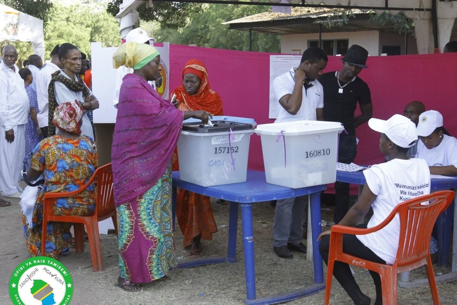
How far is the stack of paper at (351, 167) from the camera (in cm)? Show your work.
Opposite edges: (336, 167), (367, 167)
Real size ~ 24.3 cm
Size in pixels = 367 - 336 = 31 px
Focal length ~ 550 px
Depth = focal length * real size / size in pixels = 550 * 24.3 / 31 = 431.1 cm
